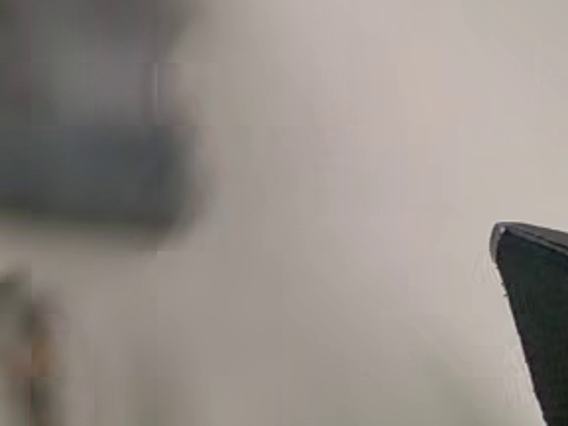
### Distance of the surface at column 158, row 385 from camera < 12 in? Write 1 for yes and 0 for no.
1

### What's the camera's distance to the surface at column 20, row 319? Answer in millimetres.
The surface at column 20, row 319 sits about 191 mm away.

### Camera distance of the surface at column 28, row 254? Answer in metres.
0.202 m from the camera.

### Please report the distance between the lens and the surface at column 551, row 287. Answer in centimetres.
The camera is 9.6 cm from the surface at column 551, row 287.

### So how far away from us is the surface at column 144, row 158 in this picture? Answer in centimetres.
Looks like 23.2 cm.

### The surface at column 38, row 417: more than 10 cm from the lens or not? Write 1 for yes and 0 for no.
1

